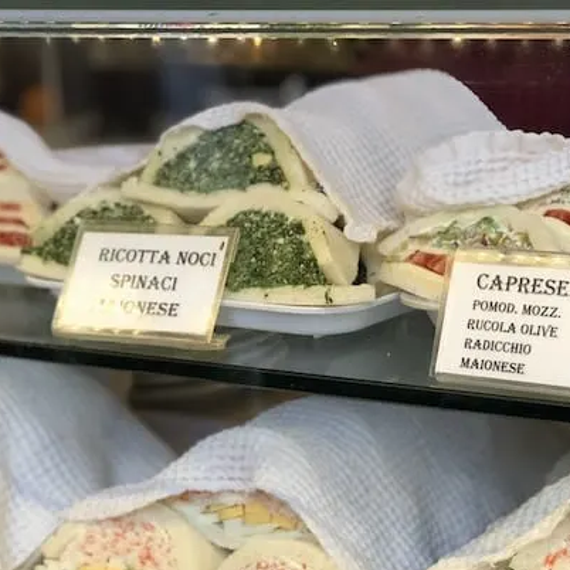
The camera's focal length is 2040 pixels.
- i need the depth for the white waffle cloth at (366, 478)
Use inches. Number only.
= 47.3
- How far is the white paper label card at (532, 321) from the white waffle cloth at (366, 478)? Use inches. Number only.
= 7.8
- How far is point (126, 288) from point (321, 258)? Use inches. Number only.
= 4.5
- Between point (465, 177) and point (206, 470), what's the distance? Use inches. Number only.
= 8.9
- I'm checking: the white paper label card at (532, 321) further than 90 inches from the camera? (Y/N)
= N
